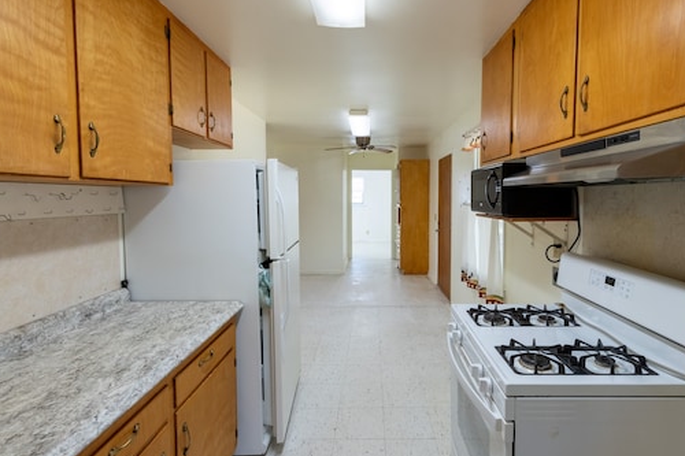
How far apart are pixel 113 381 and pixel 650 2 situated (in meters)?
1.87

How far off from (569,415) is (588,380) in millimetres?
118

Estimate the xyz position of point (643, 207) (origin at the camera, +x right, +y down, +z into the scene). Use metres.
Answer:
(1.15, -0.08, 1.24)

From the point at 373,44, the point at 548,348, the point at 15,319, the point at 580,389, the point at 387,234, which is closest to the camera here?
the point at 580,389

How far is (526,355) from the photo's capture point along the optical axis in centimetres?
116

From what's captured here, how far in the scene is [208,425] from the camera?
1673 millimetres

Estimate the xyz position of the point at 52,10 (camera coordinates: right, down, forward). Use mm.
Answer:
(-861, -658, 1101)

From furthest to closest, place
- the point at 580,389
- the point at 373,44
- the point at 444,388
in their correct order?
the point at 444,388, the point at 373,44, the point at 580,389

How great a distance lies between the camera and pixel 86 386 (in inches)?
45.5

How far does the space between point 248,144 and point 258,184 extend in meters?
1.71

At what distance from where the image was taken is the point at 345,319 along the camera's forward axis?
418 cm

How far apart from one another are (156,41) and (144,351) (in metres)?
1.29

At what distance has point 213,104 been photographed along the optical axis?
211cm

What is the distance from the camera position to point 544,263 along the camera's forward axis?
1.95 meters

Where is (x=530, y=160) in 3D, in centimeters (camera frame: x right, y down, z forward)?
(82, -29, 143)

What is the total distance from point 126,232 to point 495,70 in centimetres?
221

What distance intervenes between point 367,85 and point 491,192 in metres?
1.42

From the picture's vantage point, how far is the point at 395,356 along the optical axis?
10.5ft

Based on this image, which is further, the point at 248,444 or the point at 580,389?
the point at 248,444

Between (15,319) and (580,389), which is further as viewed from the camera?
(15,319)

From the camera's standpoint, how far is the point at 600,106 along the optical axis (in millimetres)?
1031

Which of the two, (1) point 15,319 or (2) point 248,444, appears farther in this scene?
(2) point 248,444

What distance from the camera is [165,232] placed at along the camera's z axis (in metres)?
2.00
